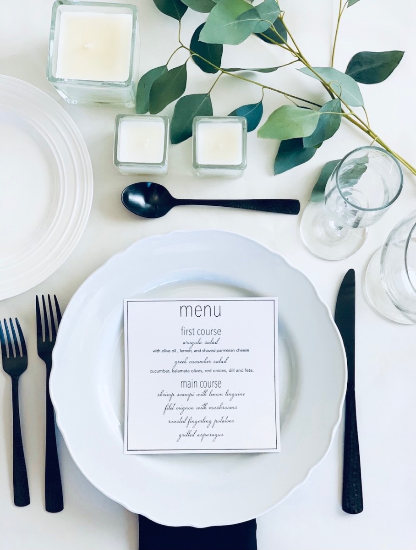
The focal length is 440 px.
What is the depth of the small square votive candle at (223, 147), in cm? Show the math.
Opposite edges: (219, 117), (219, 177)
Actual span across the view ~ 8.0 cm
Span in pixels = 177 - 117 = 60 px
Distance = focal length * actual span / span in pixels = 440 * 8.0 / 60 = 58.7 cm
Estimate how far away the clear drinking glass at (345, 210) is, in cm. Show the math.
Opposite edges: (388, 153), (312, 254)
Actual span across the view ~ 17.5 cm
Span in pixels = sqrt((388 - 312)**2 + (254 - 153)**2) = 126 px
Distance = focal length * actual span / span in pixels = 440 * 17.5 / 126 = 61.1 cm
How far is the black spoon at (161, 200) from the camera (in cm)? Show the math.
Opposite edges: (121, 200), (298, 200)
Actual span across the view ~ 24.9 cm
Span in pixels = 298 - 121 = 177 px
Distance = focal length * actual span / span in pixels = 440 * 24.9 / 177 = 61.9 cm
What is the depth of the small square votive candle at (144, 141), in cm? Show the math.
Opposite edges: (142, 115), (142, 174)
Actual span across the view ~ 7.9 cm
Span in pixels = 174 - 115 = 59 px
Distance = focal length * actual span / span in pixels = 440 * 7.9 / 59 = 58.9 cm
